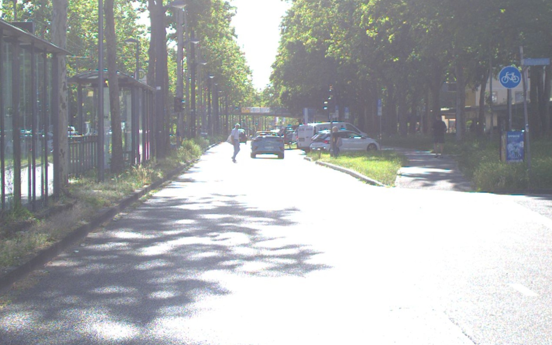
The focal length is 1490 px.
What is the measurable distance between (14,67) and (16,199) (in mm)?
1576

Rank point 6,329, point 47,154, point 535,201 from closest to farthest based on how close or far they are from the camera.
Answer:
point 6,329 → point 47,154 → point 535,201

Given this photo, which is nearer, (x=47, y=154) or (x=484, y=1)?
(x=47, y=154)

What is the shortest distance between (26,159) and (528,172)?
19.0 m

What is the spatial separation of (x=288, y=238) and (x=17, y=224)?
4018 mm

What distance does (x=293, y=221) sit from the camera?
2390 cm

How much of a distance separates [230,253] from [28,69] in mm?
3777

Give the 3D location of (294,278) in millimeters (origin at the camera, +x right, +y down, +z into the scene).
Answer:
(189, 1059, 15050)

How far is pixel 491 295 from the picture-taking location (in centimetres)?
1358

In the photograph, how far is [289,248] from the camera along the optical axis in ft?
61.2

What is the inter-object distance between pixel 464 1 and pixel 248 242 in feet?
121

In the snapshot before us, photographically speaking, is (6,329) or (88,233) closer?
(6,329)

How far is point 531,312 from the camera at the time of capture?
41.2ft

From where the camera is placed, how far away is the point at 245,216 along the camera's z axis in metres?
25.3

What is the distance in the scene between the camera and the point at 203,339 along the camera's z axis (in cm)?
1085

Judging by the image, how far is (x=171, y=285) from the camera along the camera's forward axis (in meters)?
14.4

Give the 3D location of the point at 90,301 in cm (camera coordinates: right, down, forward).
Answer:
(-162, 112, 1308)

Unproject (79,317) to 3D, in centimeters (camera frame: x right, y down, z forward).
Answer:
(-157, 115, 1194)

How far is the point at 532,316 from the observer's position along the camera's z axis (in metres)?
12.2

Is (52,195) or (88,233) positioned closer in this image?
(88,233)

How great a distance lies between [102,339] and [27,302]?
2.19m

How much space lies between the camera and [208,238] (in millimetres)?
20250

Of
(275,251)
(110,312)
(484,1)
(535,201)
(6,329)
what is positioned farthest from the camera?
(484,1)
